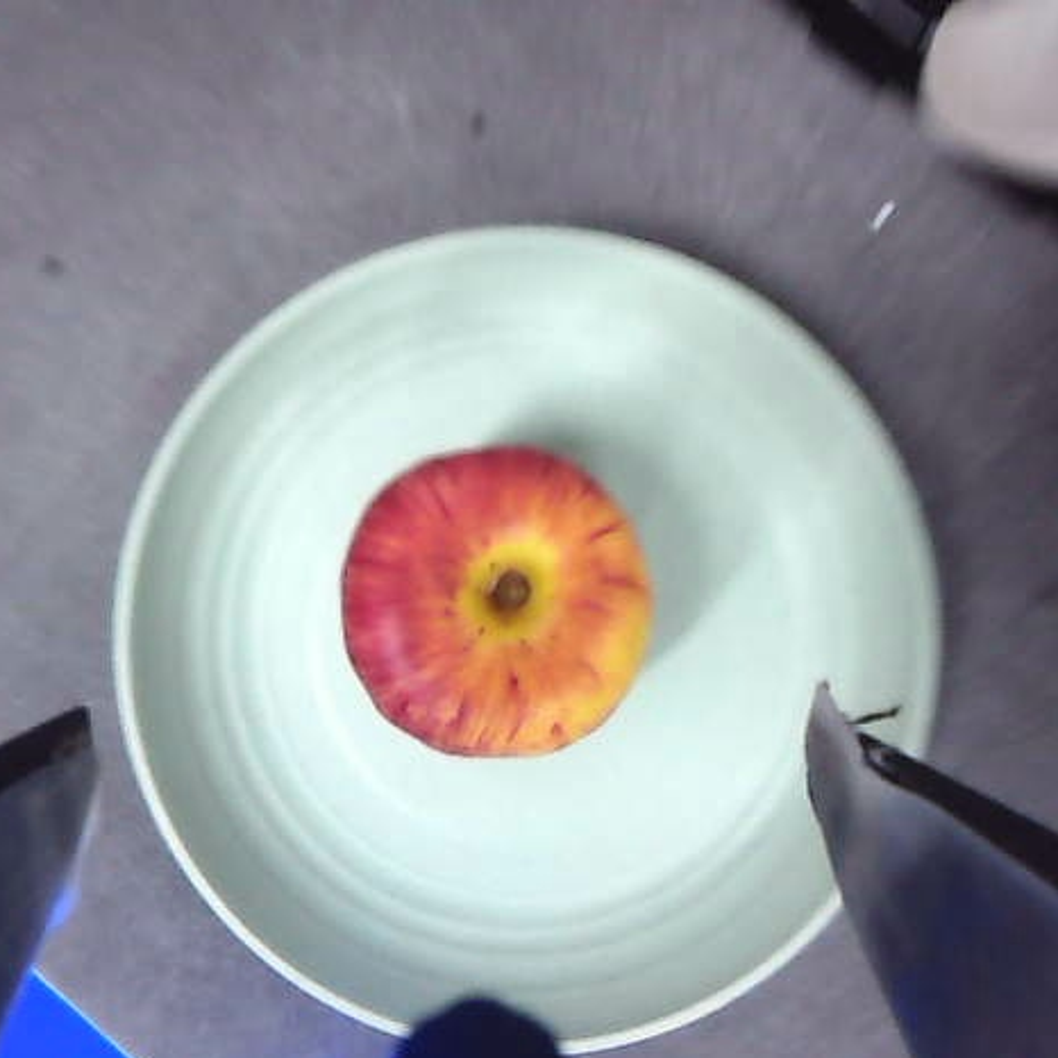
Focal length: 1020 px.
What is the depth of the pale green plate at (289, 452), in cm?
25.0
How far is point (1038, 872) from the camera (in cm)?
8.6
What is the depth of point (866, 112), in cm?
27.0
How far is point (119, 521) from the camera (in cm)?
28.4
